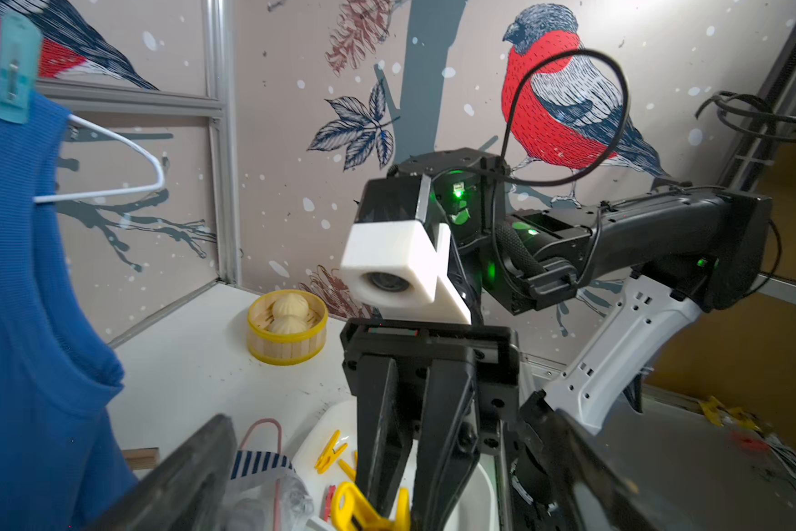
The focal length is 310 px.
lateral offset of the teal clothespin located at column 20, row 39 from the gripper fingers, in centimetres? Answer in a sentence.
The left-right offset of the teal clothespin located at column 20, row 39 with respect to the end effector is 20.7 cm to the left.
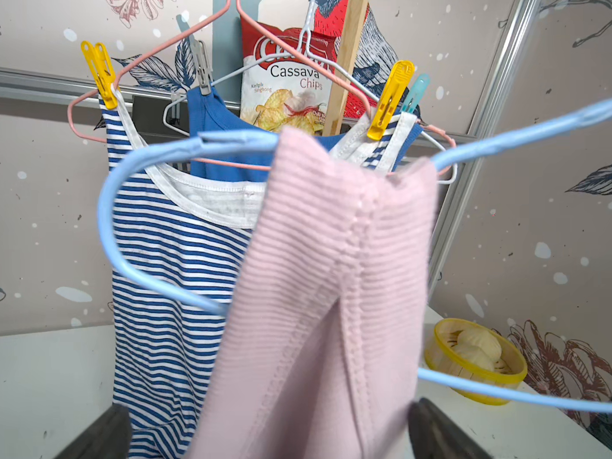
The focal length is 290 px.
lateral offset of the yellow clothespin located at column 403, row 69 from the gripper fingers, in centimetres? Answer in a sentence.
The left-right offset of the yellow clothespin located at column 403, row 69 with respect to the end effector is 10.4 cm to the right.
